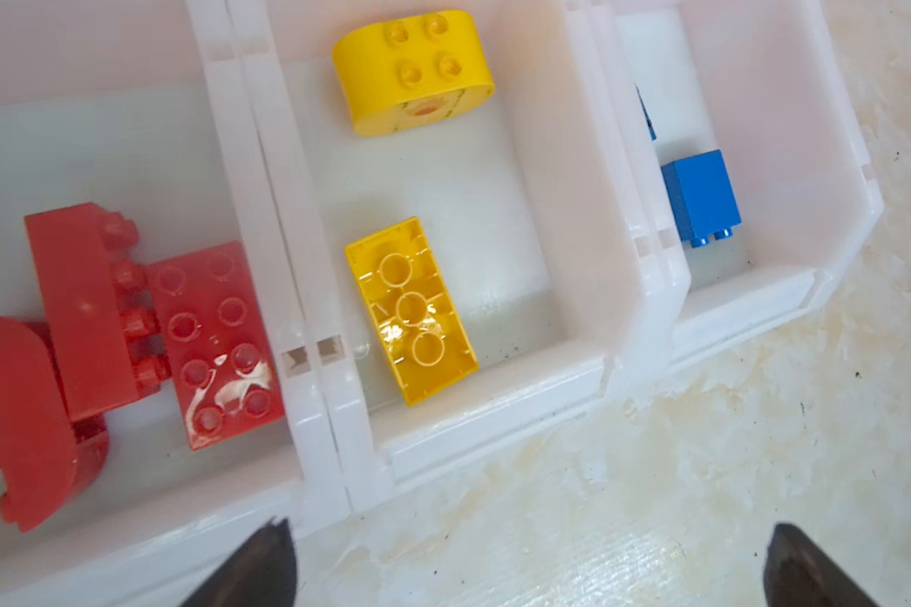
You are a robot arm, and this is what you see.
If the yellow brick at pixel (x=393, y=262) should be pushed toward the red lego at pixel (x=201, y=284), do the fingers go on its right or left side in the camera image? right
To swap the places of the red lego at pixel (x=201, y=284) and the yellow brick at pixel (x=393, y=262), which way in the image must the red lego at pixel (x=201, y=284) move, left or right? right
